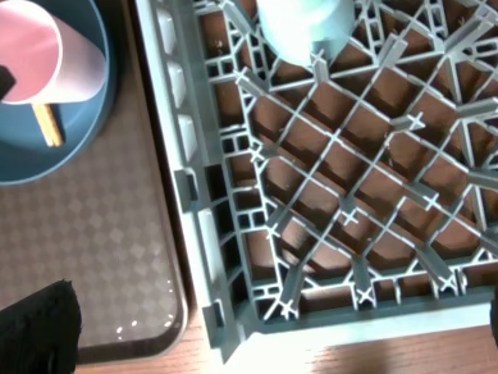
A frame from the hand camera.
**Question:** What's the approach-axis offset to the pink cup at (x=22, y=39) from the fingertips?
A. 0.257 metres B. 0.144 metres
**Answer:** A.

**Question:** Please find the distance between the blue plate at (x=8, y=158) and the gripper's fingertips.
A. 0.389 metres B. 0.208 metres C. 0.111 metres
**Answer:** A.

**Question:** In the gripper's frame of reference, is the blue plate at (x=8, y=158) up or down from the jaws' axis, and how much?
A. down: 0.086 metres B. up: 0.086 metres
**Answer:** A.

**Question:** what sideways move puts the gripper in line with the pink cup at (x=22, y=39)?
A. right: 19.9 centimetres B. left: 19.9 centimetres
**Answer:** B.

